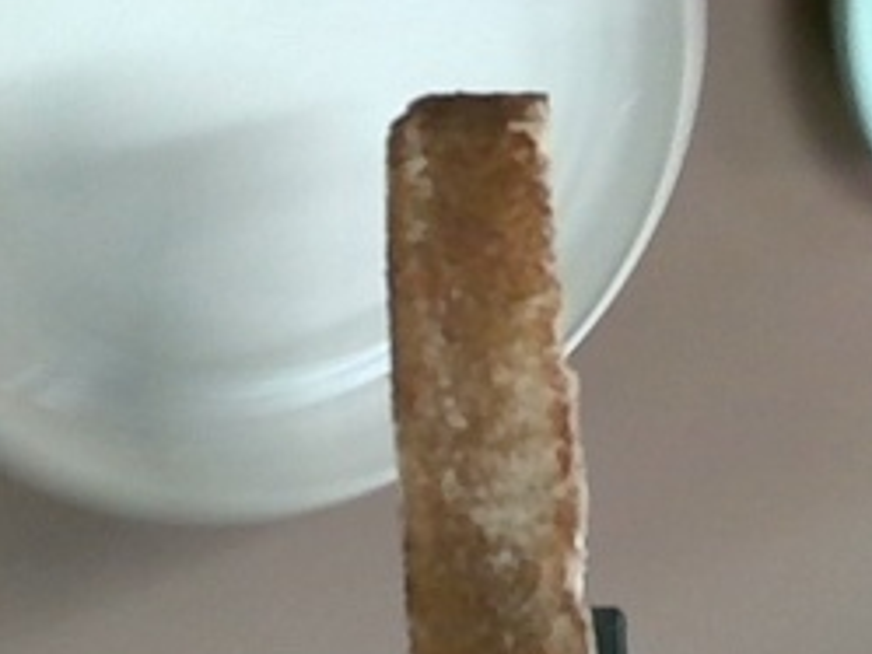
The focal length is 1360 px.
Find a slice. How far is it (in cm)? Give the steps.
Location: (488, 410)
Edge pixels: (404, 552), (583, 541)
Apparent size = sqrt((583 - 404)^2 + (552 - 541)^2) = 179 px
Actual size: about 1.6 cm
Depth = focal length * actual size / apparent size = 1360 * 1.6 / 179 = 12.2 cm
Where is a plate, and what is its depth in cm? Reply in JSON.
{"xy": [159, 89], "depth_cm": 29.0}
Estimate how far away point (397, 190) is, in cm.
13.4
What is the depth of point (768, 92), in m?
0.41
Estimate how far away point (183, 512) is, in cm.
30.3
